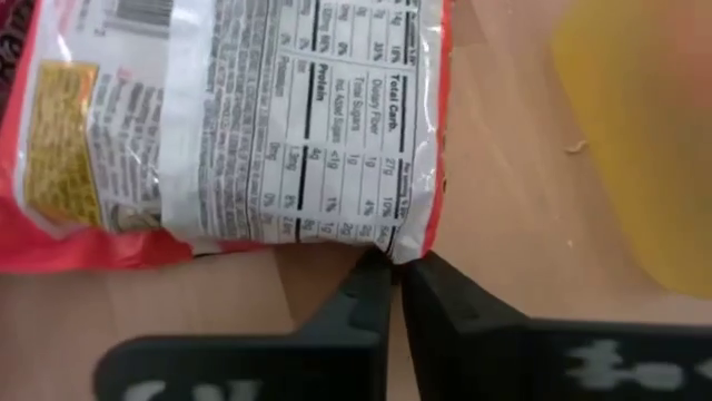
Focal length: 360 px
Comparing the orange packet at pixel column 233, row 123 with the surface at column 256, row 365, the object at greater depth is the orange packet at pixel column 233, row 123.
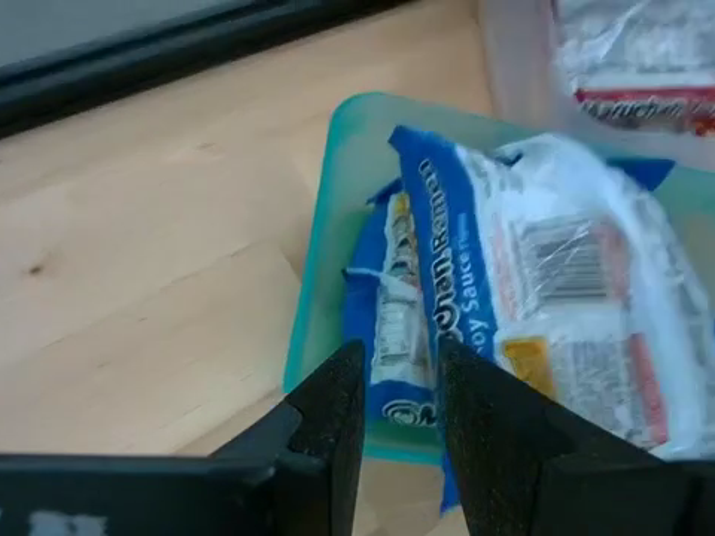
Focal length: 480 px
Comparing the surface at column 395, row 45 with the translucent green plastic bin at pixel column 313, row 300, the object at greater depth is the surface at column 395, row 45.
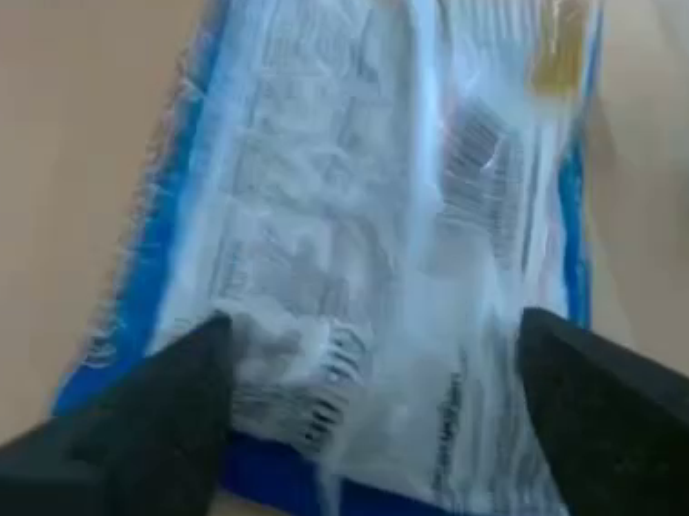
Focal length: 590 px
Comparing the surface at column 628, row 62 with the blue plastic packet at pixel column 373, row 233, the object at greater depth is the surface at column 628, row 62.
